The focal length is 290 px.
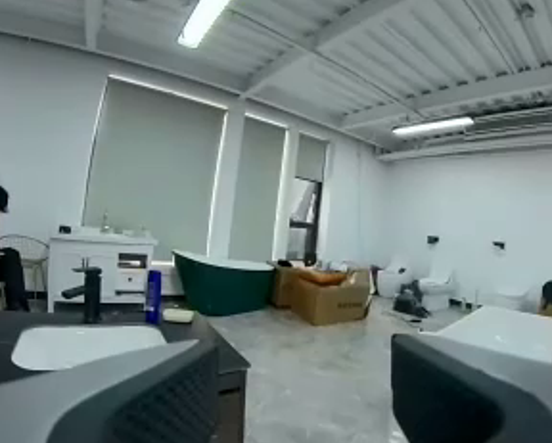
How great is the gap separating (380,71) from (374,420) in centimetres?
336.9

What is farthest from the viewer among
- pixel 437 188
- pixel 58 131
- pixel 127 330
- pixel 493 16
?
pixel 437 188

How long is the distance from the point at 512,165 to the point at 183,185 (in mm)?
4954

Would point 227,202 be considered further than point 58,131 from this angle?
Yes

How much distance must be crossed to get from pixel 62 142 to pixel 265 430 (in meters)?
3.375

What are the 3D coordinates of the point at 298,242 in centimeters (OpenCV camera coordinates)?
(37.3, 36.6, 497.2)

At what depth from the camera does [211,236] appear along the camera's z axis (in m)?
3.955

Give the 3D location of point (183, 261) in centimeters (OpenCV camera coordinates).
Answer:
(-101.2, 44.0, 313.4)

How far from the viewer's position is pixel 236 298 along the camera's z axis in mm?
3363

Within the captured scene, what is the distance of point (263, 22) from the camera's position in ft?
7.860

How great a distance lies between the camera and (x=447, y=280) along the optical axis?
4020 millimetres

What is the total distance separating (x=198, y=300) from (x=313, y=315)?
1.301m

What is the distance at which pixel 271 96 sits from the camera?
3863mm

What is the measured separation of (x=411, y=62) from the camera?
8.597 ft

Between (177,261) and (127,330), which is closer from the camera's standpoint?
(127,330)

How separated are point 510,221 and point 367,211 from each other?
2.551m

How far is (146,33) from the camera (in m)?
2.700

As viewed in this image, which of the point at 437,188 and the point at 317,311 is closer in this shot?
the point at 317,311

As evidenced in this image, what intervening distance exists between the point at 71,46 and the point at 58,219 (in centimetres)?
197.0

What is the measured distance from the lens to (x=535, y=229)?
3278 mm

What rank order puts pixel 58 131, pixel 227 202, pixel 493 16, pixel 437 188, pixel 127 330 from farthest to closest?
pixel 437 188
pixel 227 202
pixel 58 131
pixel 493 16
pixel 127 330

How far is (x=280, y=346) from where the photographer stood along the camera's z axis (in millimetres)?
2635

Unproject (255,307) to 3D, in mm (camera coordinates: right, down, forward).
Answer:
(-262, 1078, 3586)
